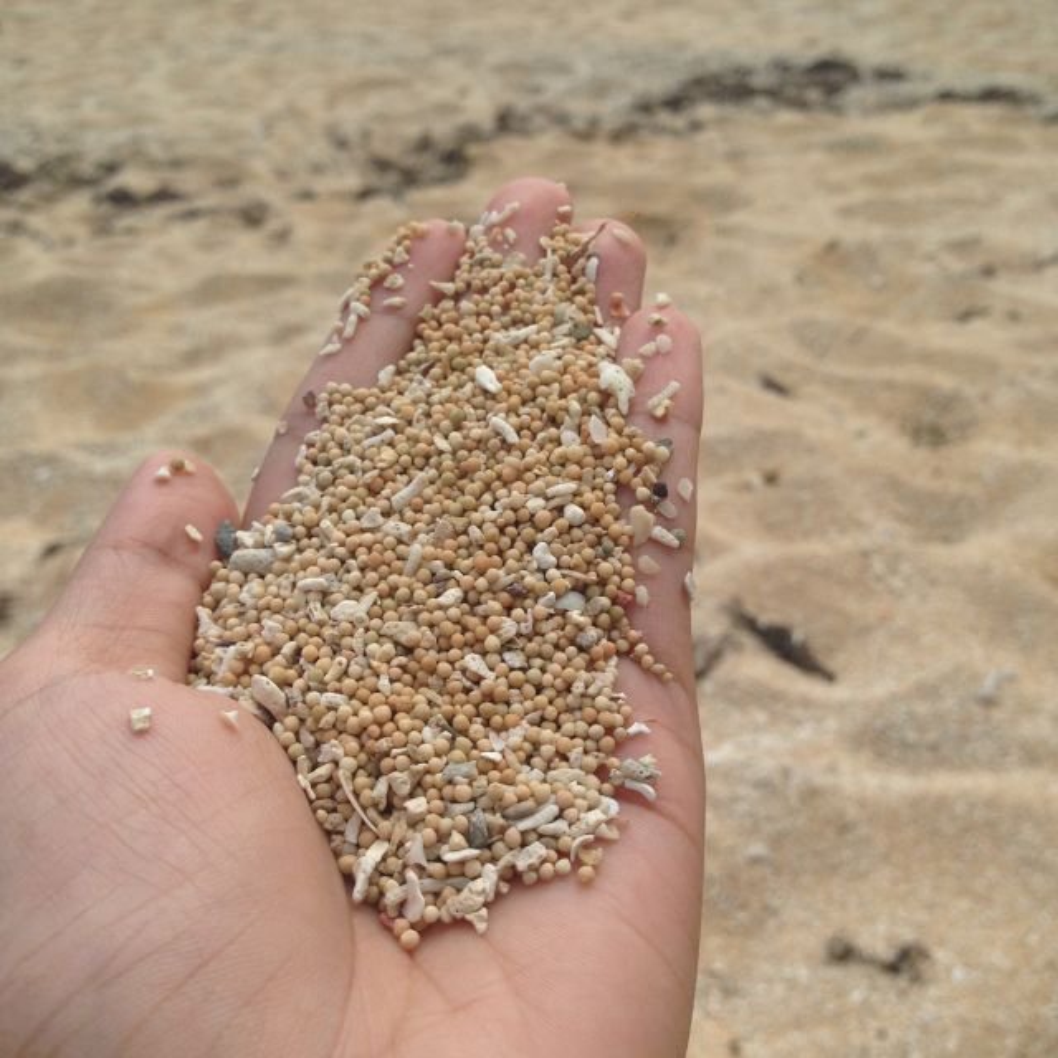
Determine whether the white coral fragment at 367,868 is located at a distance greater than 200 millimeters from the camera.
Yes.
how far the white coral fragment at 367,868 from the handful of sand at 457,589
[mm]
51 millimeters.
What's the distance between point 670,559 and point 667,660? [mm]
18 millimeters.
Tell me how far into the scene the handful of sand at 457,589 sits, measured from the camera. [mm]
286 millimeters.
